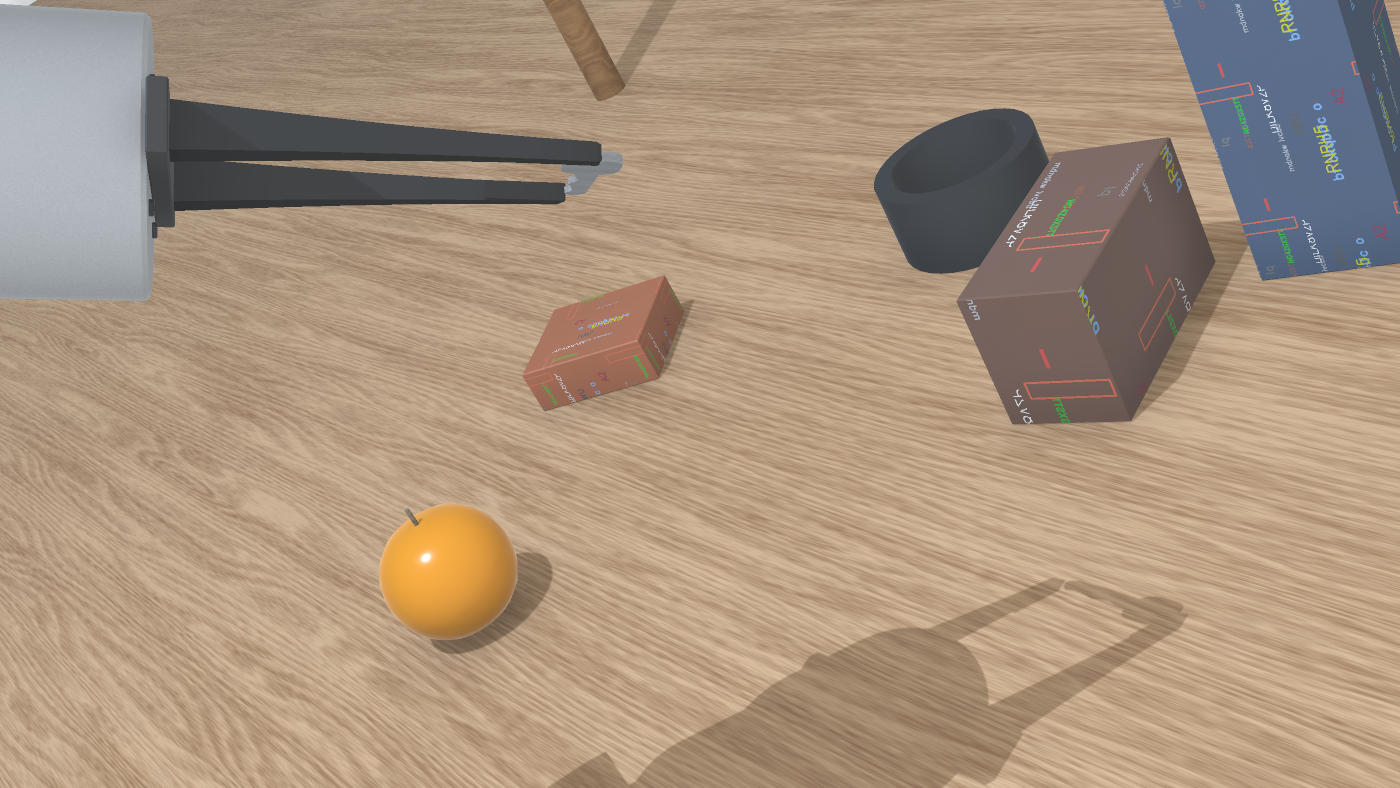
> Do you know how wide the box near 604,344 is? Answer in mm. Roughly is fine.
Probably around 100 mm.
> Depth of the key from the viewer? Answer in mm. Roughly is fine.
Depth: 550 mm.
